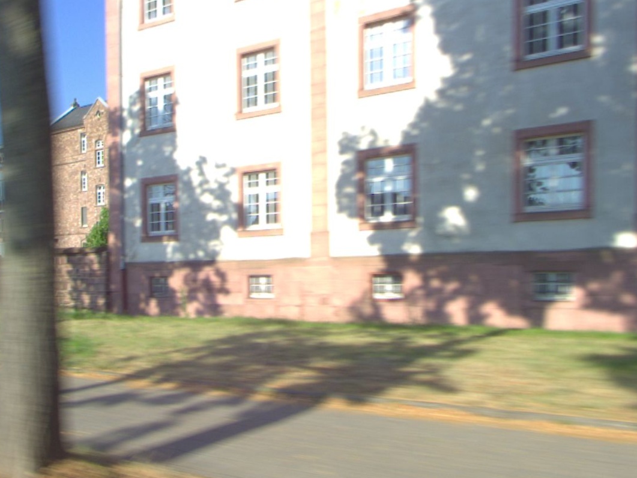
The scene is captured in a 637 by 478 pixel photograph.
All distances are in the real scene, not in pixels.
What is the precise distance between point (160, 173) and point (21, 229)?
1562cm

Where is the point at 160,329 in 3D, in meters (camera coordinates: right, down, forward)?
(-3.46, 1.89, 12.51)

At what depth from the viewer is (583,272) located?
531 inches

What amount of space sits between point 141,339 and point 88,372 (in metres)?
2.75

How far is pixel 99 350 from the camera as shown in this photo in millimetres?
9297

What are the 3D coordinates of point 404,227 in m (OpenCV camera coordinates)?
(2.11, -0.27, 15.21)

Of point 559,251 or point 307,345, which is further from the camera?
point 559,251

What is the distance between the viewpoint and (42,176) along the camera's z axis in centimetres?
354

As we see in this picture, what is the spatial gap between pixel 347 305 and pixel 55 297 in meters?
12.5

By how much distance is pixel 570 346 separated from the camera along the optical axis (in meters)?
10.0

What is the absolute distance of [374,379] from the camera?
23.4ft

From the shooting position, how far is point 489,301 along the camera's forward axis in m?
14.3

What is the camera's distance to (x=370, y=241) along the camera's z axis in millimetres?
15596

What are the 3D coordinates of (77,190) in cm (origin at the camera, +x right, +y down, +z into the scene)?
(-2681, -526, 6339)

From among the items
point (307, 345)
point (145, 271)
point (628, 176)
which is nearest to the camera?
point (307, 345)

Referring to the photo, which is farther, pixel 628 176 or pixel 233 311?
pixel 233 311

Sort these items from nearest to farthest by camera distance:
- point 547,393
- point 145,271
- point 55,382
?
1. point 55,382
2. point 547,393
3. point 145,271

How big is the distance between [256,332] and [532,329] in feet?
20.8

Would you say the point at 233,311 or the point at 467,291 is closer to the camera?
the point at 467,291

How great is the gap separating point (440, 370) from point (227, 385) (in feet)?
8.96

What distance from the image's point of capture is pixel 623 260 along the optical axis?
13199mm

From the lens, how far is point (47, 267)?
3504 mm

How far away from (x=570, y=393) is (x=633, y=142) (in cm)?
864
